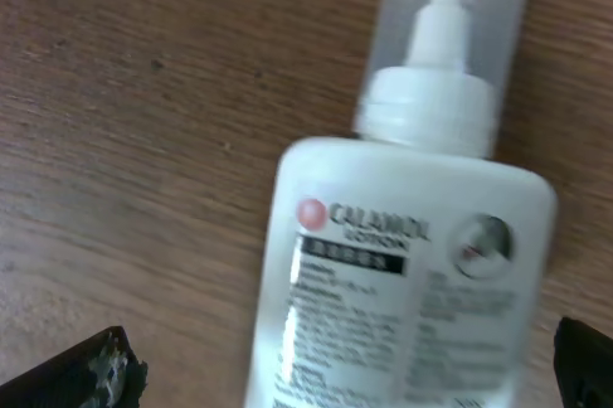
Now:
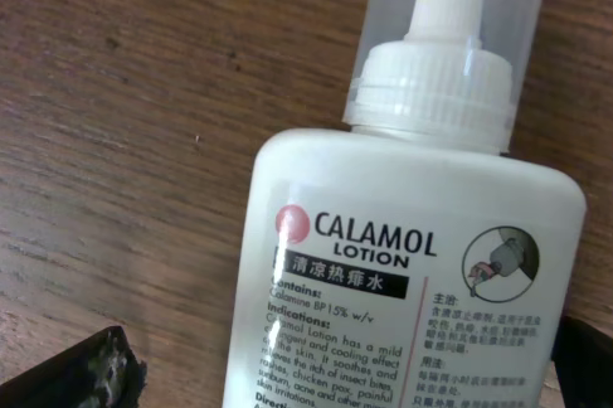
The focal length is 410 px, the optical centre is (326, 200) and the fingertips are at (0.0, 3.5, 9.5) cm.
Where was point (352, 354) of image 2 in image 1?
[360, 322]
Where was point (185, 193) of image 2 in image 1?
[216, 192]
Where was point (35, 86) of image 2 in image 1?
[90, 101]
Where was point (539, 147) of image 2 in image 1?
[524, 153]
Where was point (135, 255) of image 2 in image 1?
[170, 246]
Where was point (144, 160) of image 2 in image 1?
[180, 164]
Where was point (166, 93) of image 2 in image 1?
[201, 107]
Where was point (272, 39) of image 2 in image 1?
[292, 62]
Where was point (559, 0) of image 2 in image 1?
[537, 29]
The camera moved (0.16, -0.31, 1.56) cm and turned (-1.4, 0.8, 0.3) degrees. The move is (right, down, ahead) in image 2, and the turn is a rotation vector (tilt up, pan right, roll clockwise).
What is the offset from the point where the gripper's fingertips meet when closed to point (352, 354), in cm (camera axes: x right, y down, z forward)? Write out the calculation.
Match in image 1: (360, 322)
Lens distortion: small
Without the rotation = (360, 322) rotated by (1.4, -0.8, -0.3) degrees = (355, 311)
Parallax in y = 311 − 354 = -43 px
Pixels from centre = 311 − 200 = 111 px
Depth = (focal length × move down − pixels from centre × move ahead) / parallax = (410 × (-0.31) − 111 × 1.56) / (-43) = (-127.1 − 173.16) / (-43) = -300.26 / (-43) = 7.0 cm
Right of the camera = (x − centre x) × depth / focal length = (352 − 326) × 7.0 / 410 = 0.4 cm
Down from the camera = (y − centre y) × depth / focal length = (354 − 200) × 7.0 / 410 = 2.6 cm
Offset = (right, down, depth) − fingertips = (0.4, 2.6, 7.0) − (0.0, 3.5, 9.5) = (0.4, -0.9, -2.5) cm
Between the fingers? maybe
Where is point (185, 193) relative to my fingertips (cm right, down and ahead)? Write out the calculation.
Match in image 1: (216, 192)
Lens distortion: small
Without the rotation = (216, 192) rotated by (1.4, -0.8, -0.3) degrees = (210, 183)
Parallax in x = 210 − 185 = 25 px
Pixels from centre = 210 − 326 = -116 px
Depth = (focal length × move right − pixels from centre × move ahead) / parallax = (410 × 0.16 − (-116) × 1.56) / 25 = (65.6 − (-180.96)) / 25 = 246.56 / 25 = 9.9 cm
Right of the camera = (x − centre x) × depth / focal length = (185 − 326) × 9.9 / 410 = -3.4 cm
Down from the camera = (y − centre y) × depth / focal length = (193 − 200) × 9.9 / 410 = -0.2 cm
Offset = (right, down, depth) − fingertips = (-3.4, -0.2, 9.9) − (0.0, 3.5, 9.5) = (-3.4, -3.7, 0.4) cm
Between the fingers? no
